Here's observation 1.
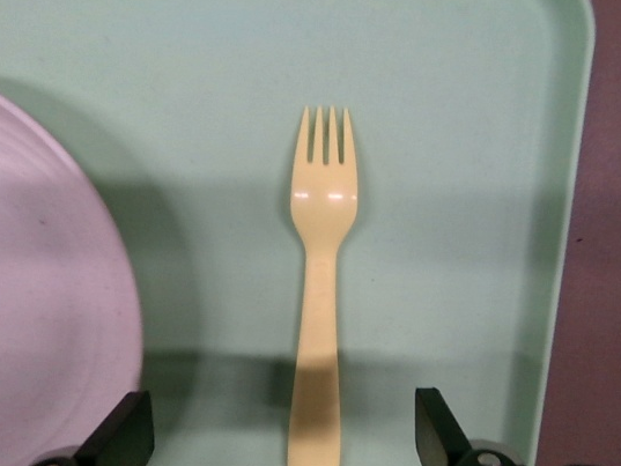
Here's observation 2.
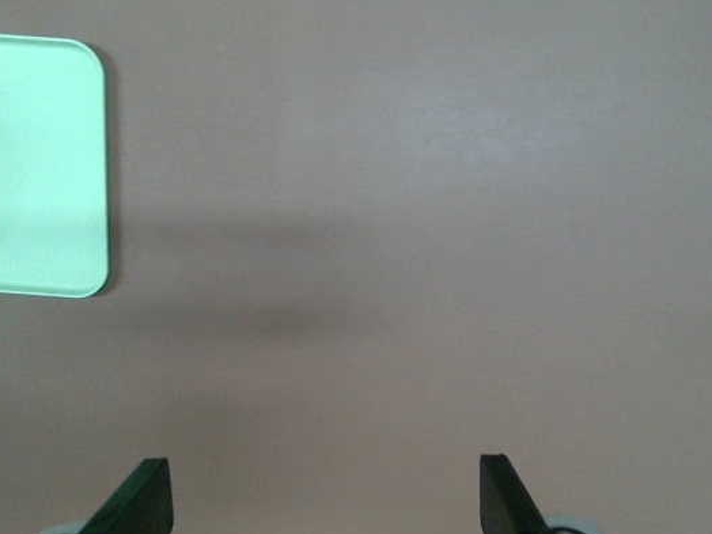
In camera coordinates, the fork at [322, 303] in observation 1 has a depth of 18.1cm.
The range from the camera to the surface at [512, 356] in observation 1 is 18.9cm.
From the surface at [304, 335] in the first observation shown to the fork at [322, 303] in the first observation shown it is 1.5cm.
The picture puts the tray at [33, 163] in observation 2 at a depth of 55.3cm.
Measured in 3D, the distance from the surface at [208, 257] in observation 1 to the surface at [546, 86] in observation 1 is 15.2cm.
